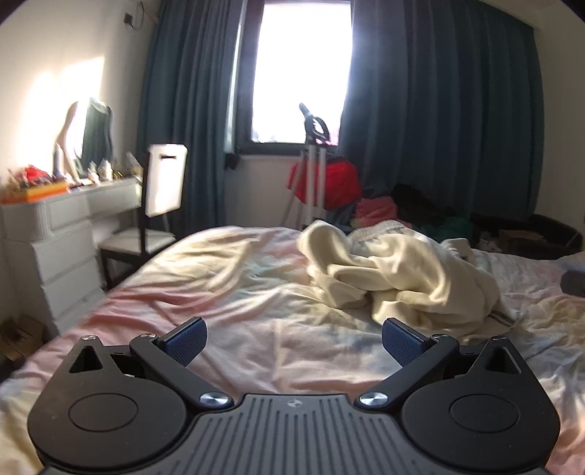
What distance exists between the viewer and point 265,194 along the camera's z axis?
183.9cm

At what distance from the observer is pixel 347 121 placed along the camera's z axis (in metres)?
1.534

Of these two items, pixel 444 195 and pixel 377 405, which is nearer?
pixel 377 405

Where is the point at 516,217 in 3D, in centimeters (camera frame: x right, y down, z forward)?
(166.0, -28.6, 153.4)

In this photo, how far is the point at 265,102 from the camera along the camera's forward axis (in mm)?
1703

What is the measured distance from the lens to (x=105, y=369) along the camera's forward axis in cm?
6.2

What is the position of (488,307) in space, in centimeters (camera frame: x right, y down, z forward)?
(35.0, 9.5, 39.6)

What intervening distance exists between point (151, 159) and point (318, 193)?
2.884 ft

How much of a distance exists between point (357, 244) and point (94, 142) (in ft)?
5.706

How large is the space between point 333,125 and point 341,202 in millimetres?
600

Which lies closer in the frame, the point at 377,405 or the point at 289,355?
the point at 377,405

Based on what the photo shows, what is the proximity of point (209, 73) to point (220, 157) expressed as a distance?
64.1 centimetres

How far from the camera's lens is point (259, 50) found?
5.175ft

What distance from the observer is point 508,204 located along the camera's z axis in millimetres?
1522

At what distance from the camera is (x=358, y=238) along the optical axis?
552 mm

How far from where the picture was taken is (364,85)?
4.751ft

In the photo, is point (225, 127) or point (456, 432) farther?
point (225, 127)

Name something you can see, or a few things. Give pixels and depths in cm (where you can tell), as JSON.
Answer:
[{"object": "white dresser", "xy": [48, 237]}, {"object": "white-backed chair", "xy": [161, 204], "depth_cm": 131.0}, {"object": "crumpled cream garment", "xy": [399, 277], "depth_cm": 42.1}, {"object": "bed", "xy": [227, 277], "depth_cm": 51.6}]
